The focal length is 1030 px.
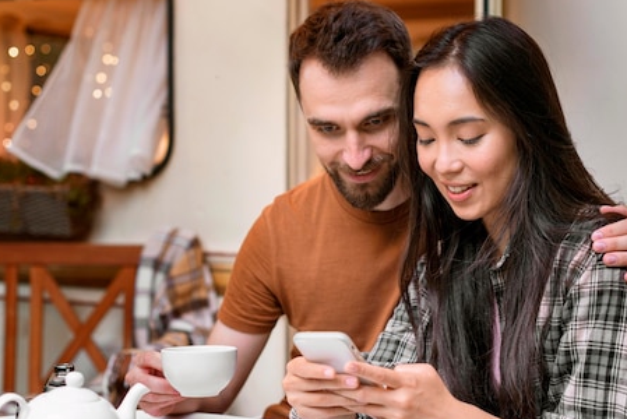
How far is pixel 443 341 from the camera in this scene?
188 centimetres

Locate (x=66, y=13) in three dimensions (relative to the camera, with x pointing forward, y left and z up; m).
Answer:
(4.17, 0.99, 0.79)

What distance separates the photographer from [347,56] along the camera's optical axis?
2.31 metres

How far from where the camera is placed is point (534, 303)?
172cm

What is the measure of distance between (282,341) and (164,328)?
0.44m

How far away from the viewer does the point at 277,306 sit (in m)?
2.50

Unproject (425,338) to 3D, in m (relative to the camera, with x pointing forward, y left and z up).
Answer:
(1.97, -0.21, -0.25)

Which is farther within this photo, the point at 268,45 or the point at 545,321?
the point at 268,45

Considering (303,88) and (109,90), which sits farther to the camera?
(109,90)

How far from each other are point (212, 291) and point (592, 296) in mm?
2312

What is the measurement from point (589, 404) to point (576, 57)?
187cm

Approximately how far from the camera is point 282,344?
3811mm

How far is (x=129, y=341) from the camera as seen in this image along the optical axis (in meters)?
3.76

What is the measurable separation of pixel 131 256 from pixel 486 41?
231cm

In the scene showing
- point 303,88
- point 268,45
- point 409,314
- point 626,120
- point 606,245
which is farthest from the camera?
point 268,45

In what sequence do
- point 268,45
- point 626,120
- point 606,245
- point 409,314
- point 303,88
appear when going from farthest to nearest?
point 268,45 → point 626,120 → point 303,88 → point 409,314 → point 606,245

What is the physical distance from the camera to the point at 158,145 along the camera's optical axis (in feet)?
13.2

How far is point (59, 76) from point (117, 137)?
13.6 inches

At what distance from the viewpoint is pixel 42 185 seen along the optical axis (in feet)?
13.3

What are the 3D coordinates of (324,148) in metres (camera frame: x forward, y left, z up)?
(2.37, -0.03, 0.14)

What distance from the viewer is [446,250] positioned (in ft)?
6.48

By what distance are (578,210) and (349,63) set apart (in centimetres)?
71

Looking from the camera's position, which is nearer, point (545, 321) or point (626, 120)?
point (545, 321)
